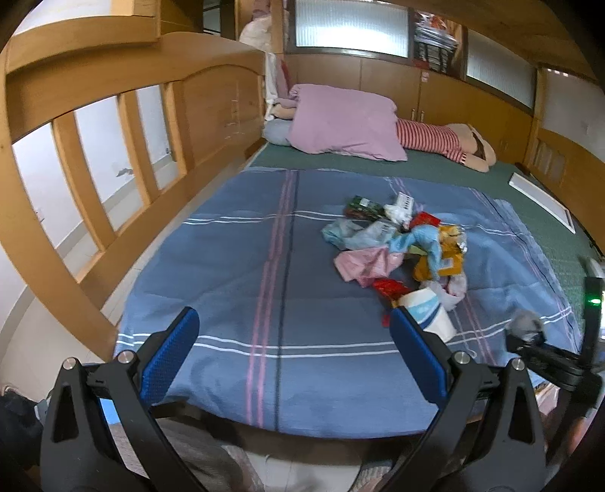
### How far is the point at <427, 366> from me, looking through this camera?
About 7.1 cm.

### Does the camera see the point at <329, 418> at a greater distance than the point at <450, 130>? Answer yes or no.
No

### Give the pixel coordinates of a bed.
<235, 265>

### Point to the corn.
I can't see the corn here.

